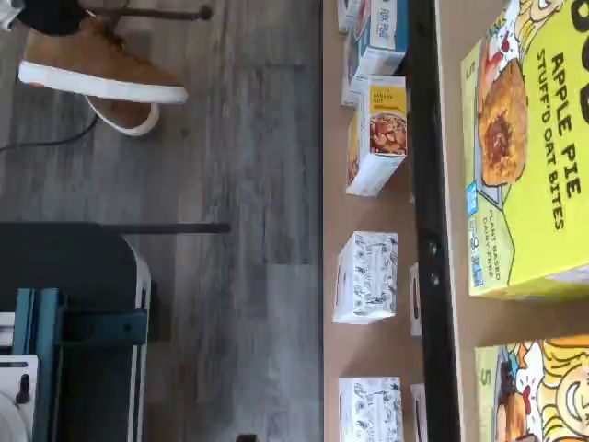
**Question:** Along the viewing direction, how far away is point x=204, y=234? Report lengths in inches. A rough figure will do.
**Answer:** 42

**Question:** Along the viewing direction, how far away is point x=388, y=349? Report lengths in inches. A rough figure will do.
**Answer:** 38

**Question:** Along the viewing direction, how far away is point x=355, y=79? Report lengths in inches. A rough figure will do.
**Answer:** 39

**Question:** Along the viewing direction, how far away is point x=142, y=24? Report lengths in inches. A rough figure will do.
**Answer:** 46

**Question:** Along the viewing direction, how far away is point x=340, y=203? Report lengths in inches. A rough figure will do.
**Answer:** 40

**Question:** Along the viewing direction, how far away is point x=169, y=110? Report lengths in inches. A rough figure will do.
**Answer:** 44

